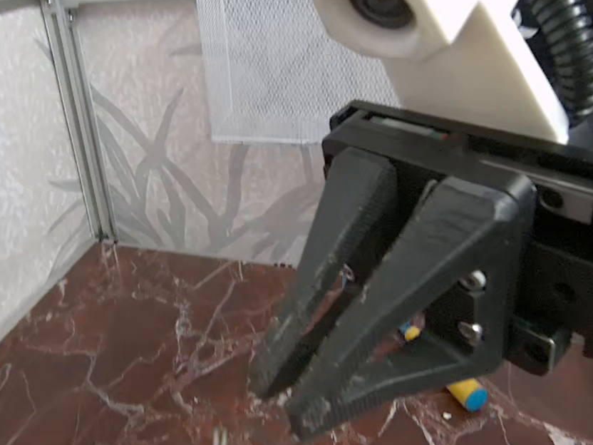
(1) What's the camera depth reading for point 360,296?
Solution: Close to 0.142 metres.
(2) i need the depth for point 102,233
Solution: Around 0.814 metres.
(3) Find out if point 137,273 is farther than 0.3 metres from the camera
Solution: Yes
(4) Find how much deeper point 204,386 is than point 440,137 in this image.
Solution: About 0.359 metres.
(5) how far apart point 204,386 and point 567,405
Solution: About 0.363 metres, straight-line.
